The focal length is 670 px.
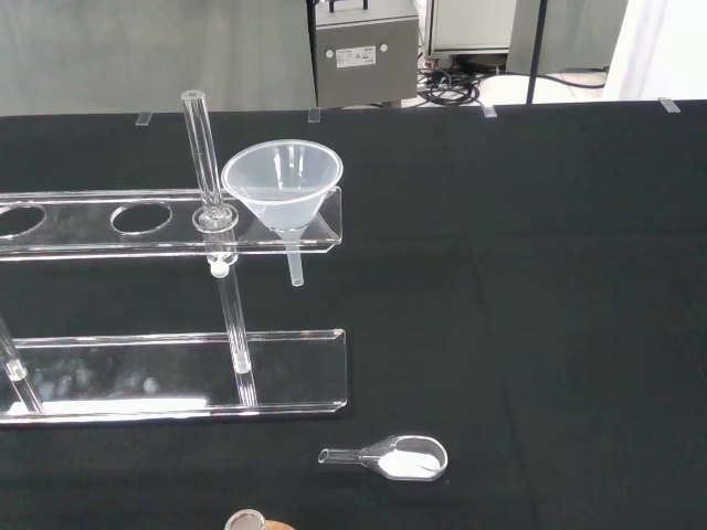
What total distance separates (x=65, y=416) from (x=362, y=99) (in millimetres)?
1309

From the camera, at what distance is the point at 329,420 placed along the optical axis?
60.1 cm

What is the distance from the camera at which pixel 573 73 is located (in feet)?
7.018

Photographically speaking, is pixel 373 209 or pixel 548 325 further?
pixel 373 209

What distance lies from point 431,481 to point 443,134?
0.582 m

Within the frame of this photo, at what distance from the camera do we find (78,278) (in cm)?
74.8

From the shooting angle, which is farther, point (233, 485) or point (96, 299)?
point (96, 299)

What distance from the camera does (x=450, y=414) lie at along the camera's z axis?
605 millimetres

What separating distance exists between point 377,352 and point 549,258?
247 mm

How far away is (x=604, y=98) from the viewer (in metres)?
1.634

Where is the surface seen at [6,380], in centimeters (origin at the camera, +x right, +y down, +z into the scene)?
(-32.6, 10.6, 63.3)

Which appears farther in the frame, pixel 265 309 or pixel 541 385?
pixel 265 309

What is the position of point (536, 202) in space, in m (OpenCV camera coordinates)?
(0.228, -0.081, 0.860)

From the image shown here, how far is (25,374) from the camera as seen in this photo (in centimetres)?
62.8

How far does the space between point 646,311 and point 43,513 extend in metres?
0.592

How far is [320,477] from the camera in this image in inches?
21.95

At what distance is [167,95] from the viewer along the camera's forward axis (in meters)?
1.706

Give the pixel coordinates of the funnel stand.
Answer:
(166, 215)
